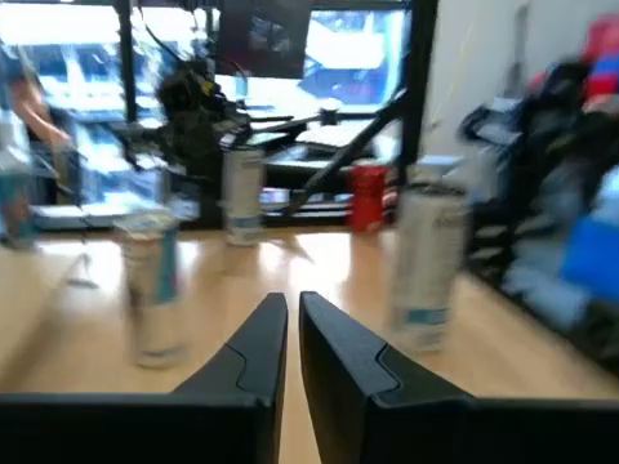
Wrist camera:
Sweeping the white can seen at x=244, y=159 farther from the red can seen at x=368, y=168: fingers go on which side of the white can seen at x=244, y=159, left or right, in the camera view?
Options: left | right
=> right
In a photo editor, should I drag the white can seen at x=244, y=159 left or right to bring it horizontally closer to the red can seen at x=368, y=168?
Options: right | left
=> right
